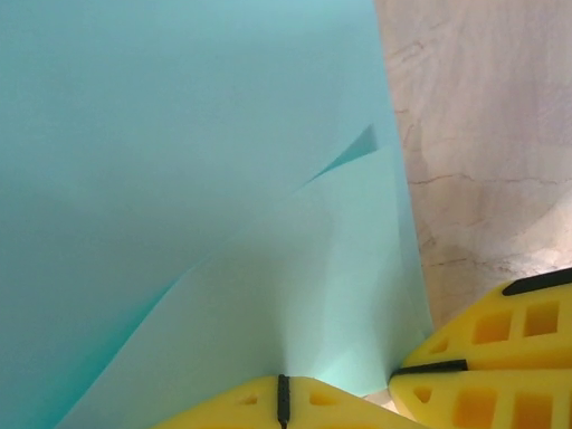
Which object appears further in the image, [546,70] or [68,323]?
[546,70]

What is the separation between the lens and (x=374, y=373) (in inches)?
4.43

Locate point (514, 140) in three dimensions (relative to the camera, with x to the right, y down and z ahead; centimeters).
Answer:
(6.1, -2.0, 11.8)

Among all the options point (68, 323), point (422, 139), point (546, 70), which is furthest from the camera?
point (546, 70)

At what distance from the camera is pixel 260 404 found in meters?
0.076

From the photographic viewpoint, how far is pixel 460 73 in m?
0.095

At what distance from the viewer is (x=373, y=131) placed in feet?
0.279

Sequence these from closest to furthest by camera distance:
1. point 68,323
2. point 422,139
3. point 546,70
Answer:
point 68,323
point 422,139
point 546,70

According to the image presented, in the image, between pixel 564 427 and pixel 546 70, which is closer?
pixel 564 427

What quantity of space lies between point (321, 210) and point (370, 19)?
3.4cm

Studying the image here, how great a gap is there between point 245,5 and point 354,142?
3.2 centimetres

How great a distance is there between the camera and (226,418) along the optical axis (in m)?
0.070

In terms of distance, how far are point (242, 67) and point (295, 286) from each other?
0.042m

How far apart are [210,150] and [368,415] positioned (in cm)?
5.0

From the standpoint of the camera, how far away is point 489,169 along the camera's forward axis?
0.377 ft

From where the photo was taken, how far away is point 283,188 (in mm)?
76

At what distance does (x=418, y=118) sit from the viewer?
0.302ft

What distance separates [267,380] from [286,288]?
1.9cm

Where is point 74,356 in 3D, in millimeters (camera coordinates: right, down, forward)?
(-31, 21, 63)

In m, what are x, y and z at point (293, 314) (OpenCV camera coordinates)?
(0.001, 0.020, 0.087)

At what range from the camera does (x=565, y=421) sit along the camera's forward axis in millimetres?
80

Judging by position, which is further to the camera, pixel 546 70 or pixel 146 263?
pixel 546 70
